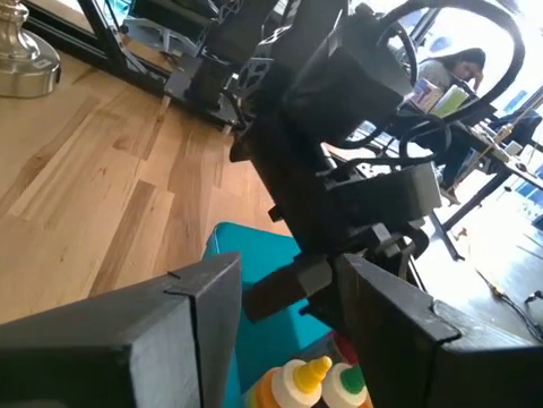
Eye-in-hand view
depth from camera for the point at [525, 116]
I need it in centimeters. 306.6 centimeters
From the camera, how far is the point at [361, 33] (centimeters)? 22.6 centimeters
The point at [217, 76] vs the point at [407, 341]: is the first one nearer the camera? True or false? False
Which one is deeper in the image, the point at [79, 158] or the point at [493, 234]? The point at [493, 234]
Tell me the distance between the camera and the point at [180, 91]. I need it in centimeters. 58.4 centimeters
